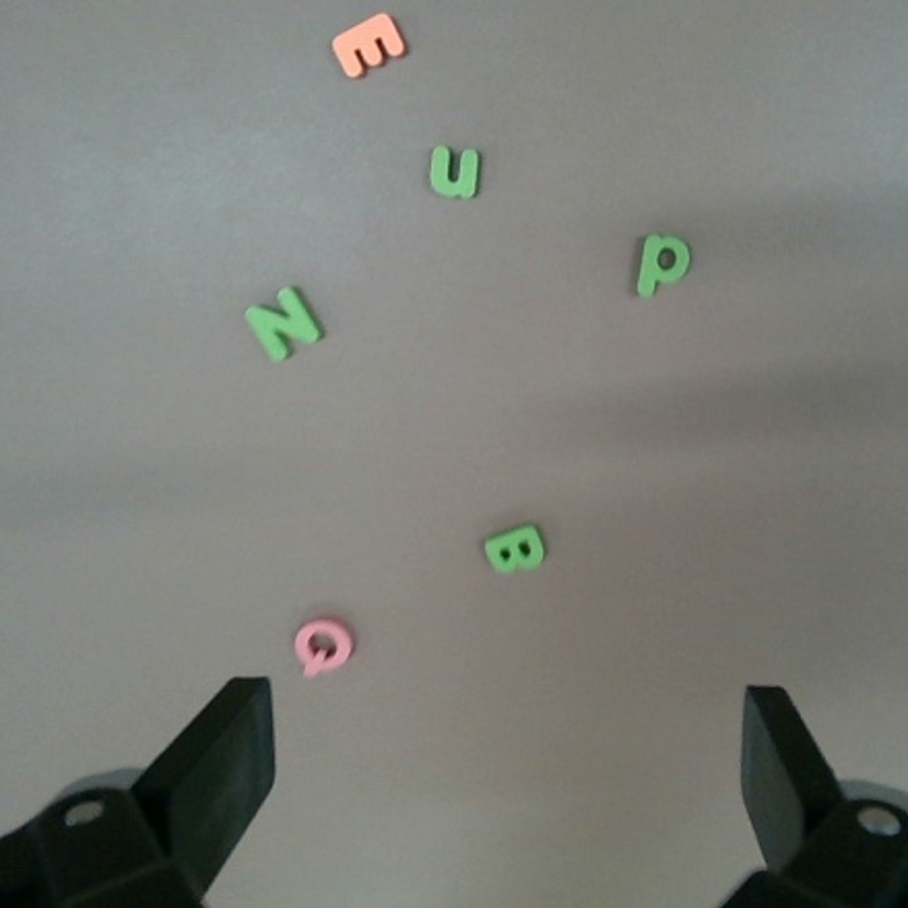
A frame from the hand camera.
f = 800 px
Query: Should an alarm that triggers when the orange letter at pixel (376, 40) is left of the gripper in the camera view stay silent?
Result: No
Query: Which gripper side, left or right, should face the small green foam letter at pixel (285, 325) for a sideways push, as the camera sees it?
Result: Left
